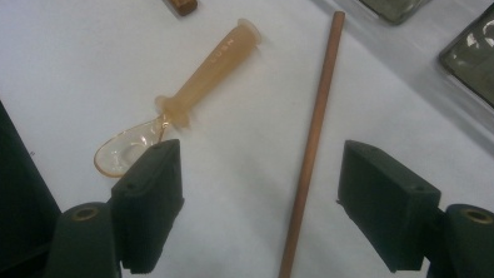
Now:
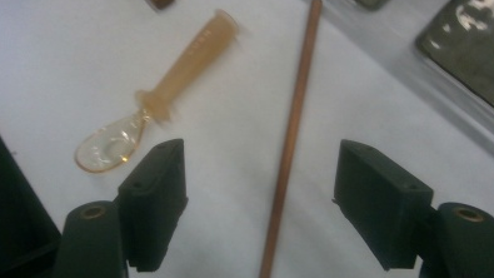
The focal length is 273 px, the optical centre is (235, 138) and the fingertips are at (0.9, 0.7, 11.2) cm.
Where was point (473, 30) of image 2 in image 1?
out of view
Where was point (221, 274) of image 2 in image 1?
out of view
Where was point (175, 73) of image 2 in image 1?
[197, 80]
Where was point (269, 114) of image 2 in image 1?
[289, 125]
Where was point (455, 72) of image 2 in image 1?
[479, 89]
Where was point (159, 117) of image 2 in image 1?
[178, 123]
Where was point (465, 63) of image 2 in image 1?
[489, 80]
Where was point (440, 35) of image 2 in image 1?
[465, 53]
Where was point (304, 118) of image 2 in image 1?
[324, 131]
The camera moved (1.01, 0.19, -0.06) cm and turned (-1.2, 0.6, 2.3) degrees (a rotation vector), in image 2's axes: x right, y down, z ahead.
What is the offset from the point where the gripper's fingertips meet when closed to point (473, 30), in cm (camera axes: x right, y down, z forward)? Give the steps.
Same point in image 1: out of view, so can't triangulate
Depth by eye ≈ 16.3 cm
Right of the camera = (x - centre x) * depth / focal length = (473 - 235) * 16.3 / 273 = 14.2 cm
Down from the camera = (y - centre y) * depth / focal length = (30 - 138) * 16.3 / 273 = -6.4 cm
Offset = (right, down, depth) - fingertips = (14.2, -6.4, 16.3) - (0.9, 0.7, 11.2) = (13.3, -7.1, 5.1) cm
Between the fingers? no
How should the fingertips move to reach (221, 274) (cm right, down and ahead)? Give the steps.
Same point in image 1: out of view, so can't triangulate
Depth by eye ≈ 14.9 cm
Right of the camera = (x - centre x) * depth / focal length = (221 - 235) * 14.9 / 273 = -0.8 cm
Down from the camera = (y - centre y) * depth / focal length = (274 - 138) * 14.9 / 273 = 7.4 cm
Offset = (right, down, depth) - fingertips = (-0.8, 7.4, 14.9) - (0.9, 0.7, 11.2) = (-1.7, 6.7, 3.7) cm
Between the fingers? no
